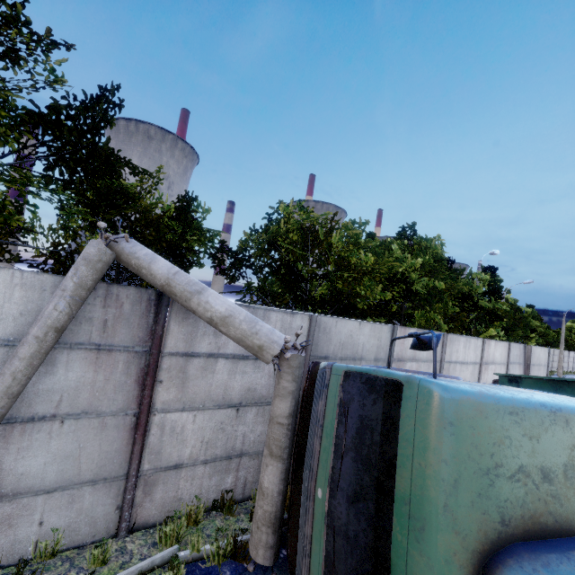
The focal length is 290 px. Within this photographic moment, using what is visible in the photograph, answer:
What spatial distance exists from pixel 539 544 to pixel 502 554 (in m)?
0.29

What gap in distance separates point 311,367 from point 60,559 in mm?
4220

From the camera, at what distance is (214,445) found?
5043 millimetres

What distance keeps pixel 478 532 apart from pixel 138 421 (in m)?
4.33

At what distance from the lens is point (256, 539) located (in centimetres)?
402

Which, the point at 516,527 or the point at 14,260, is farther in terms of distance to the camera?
the point at 14,260

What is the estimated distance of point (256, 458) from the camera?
555 cm

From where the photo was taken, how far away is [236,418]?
17.2ft

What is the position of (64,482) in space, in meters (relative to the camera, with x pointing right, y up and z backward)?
(-3.06, -2.68, -3.94)

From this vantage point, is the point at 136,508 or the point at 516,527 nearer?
the point at 516,527

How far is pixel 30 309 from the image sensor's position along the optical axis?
3705 millimetres

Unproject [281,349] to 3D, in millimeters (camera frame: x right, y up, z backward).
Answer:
(-87, -932, -4289)

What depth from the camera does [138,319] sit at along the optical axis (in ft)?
14.4

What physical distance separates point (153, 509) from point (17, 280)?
3.95 meters

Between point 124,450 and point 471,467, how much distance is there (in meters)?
4.55

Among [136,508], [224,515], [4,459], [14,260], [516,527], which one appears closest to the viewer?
[516,527]

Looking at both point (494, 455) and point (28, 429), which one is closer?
point (494, 455)

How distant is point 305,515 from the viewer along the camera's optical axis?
3.46 meters

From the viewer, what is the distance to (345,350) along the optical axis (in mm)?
6723

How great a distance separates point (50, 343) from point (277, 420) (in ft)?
10.2

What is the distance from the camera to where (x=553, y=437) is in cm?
230

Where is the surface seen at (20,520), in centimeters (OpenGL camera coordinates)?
(-344, -300, -370)

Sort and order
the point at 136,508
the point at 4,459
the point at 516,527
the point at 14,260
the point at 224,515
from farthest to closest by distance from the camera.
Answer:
the point at 14,260 → the point at 224,515 → the point at 136,508 → the point at 4,459 → the point at 516,527
